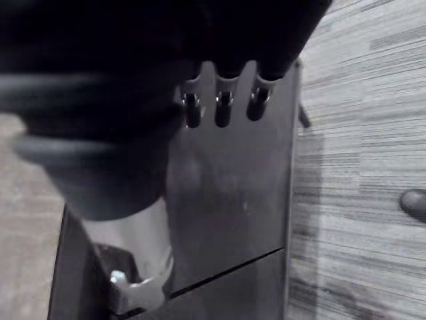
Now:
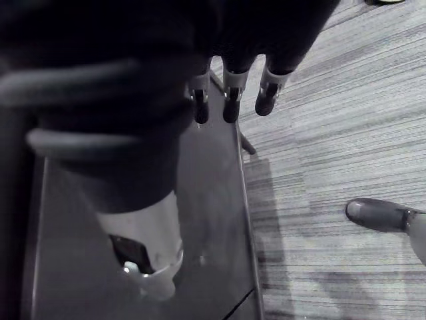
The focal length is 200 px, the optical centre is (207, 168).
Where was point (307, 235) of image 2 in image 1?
[349, 217]
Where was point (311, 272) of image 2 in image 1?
[345, 252]
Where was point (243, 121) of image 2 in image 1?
[305, 90]
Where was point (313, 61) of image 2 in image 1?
[402, 25]
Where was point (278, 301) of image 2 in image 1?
[303, 271]
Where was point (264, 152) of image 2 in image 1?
[321, 126]
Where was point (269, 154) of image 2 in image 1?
[327, 129]
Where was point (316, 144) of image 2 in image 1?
[384, 124]
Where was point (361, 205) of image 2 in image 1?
[419, 196]
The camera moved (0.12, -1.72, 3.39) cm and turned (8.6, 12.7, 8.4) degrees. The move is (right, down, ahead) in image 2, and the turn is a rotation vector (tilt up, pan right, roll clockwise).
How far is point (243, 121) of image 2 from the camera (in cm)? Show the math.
In image 1: (305, 90)
Lens distortion: small
Without the rotation = (305, 90) rotated by (-8.6, -12.7, -8.4) degrees = (243, 118)
Shift in y = 118 - 121 = -3 px, too small to triangulate
Depth by eye ≈ 75.9 cm
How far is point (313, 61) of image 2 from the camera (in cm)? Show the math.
In image 1: (402, 25)
Lens distortion: too large to triangulate
Depth by eye ≈ 67.0 cm
